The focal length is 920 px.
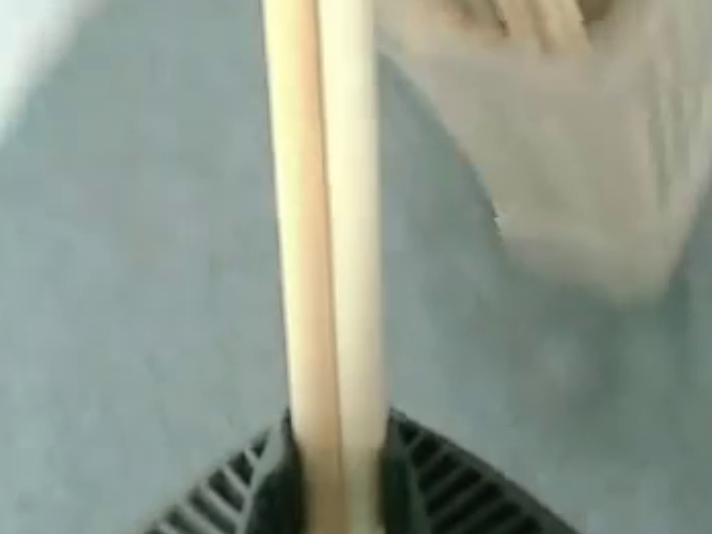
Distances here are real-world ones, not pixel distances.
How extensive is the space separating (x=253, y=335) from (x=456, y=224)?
101 mm

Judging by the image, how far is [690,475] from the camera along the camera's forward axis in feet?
1.038

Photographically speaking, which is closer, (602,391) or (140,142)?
(602,391)

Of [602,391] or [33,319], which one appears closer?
[602,391]

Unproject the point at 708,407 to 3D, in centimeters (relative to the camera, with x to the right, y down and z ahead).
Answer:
(12.5, 5.0, 32.2)

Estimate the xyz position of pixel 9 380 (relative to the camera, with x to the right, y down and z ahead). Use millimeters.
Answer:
(-166, 55, 454)

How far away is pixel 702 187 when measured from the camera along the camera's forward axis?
13.51 inches

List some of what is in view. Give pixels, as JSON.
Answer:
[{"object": "beige basket", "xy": [612, 140]}]

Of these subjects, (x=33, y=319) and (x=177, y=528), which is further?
(x=33, y=319)

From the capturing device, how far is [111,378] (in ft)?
1.409

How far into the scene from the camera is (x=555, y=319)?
350mm

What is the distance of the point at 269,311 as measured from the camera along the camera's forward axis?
405mm

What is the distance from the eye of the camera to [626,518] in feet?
1.051

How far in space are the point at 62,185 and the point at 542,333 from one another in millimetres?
258

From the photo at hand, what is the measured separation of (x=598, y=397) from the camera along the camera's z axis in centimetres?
33.6

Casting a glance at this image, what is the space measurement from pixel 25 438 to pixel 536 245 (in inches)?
10.01

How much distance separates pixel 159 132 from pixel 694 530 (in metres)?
0.299

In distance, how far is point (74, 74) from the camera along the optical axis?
1.603ft
